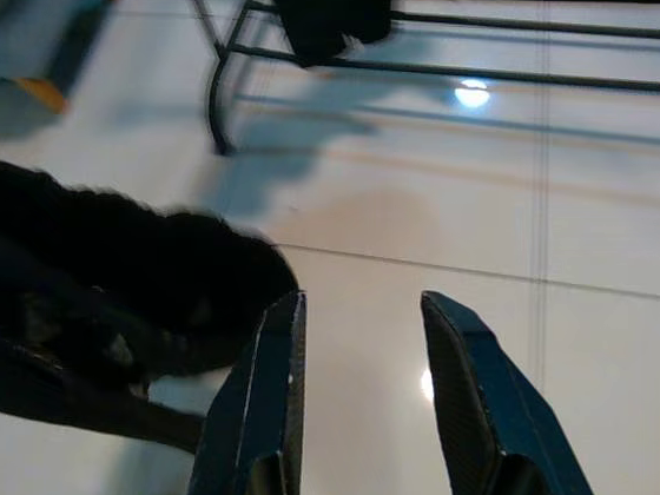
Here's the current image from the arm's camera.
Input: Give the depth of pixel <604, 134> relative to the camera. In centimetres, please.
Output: 86 cm
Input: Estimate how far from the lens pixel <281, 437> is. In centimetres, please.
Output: 7 cm
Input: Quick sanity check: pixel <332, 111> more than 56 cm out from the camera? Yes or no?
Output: yes
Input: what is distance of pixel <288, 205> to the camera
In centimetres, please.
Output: 85 cm
